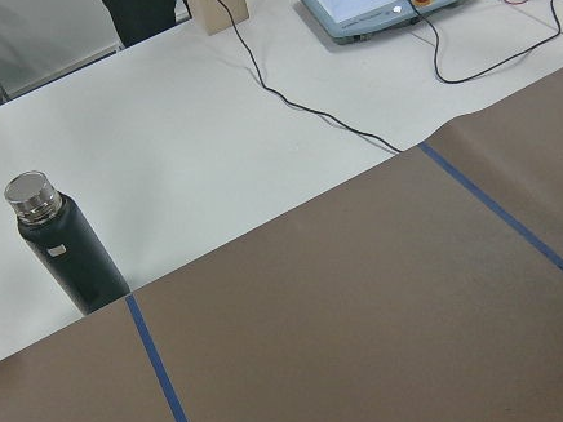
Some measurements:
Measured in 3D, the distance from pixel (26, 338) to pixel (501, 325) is 59 cm.
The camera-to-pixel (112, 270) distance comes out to 74 cm.
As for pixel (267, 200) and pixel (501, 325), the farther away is pixel (267, 200).
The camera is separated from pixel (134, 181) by 96 cm.
